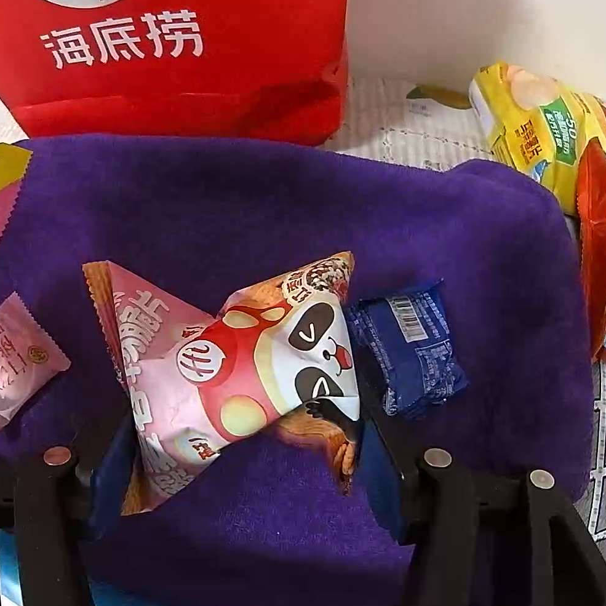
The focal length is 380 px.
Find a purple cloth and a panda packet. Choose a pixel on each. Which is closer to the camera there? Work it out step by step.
Purple cloth: at (262, 545), depth ≈ 13.5 cm
Panda packet: at (203, 381), depth ≈ 8.4 cm
Compare the depths: 8.4 < 13.5
Closer: panda packet
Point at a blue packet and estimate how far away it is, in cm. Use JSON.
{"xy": [405, 328], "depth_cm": 15.1}
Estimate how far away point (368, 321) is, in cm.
15.4
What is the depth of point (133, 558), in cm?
12.6
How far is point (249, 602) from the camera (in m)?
0.12
